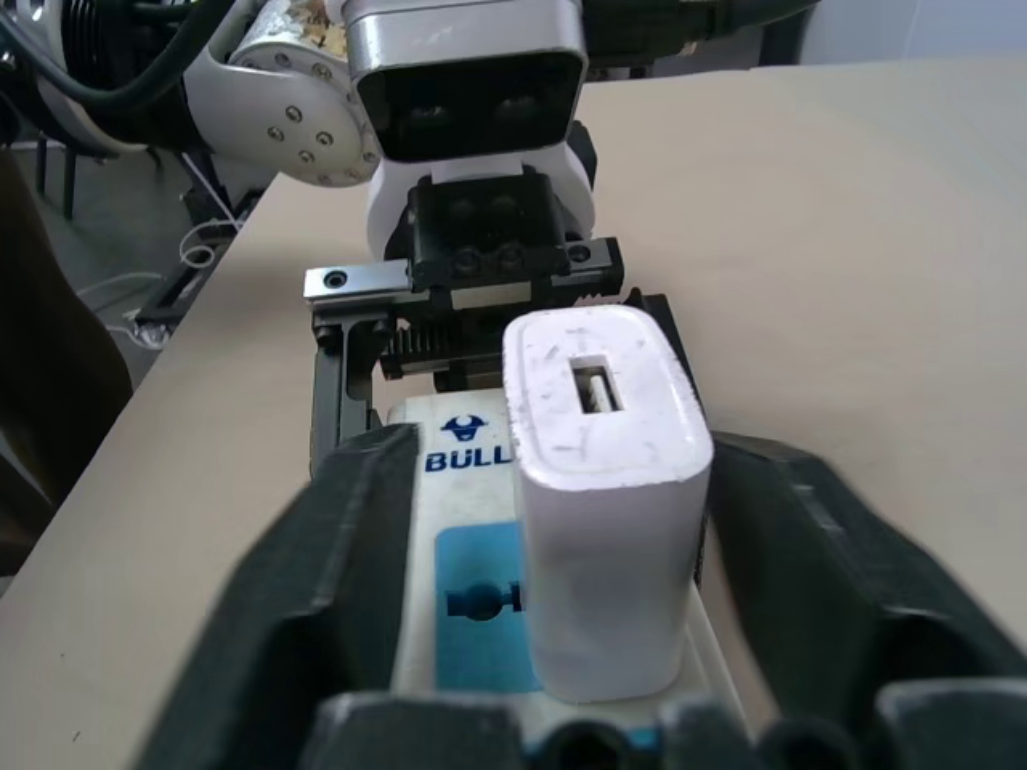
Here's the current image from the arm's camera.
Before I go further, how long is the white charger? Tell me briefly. 6.1 cm or so.
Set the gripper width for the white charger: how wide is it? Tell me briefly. Close to 2.3 cm.
